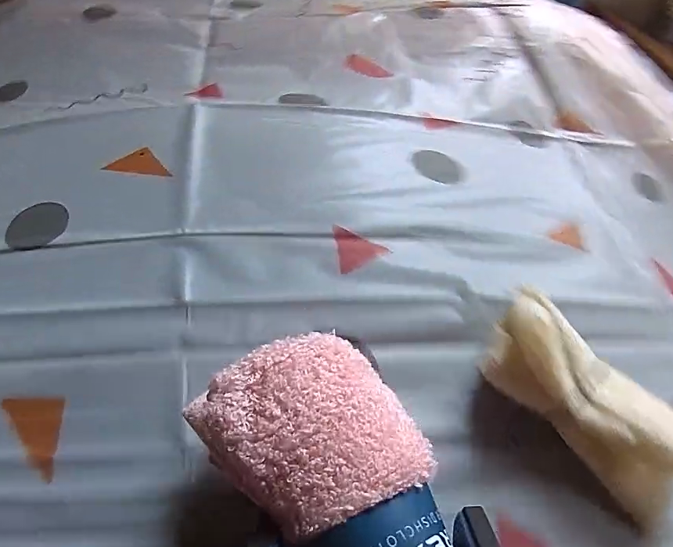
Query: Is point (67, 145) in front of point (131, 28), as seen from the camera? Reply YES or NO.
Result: YES
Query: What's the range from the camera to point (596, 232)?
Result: Approximately 9.9 inches
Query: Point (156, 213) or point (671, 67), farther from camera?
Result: Point (671, 67)
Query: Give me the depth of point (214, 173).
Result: Approximately 8.6 inches
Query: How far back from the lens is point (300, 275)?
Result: Approximately 7.4 inches
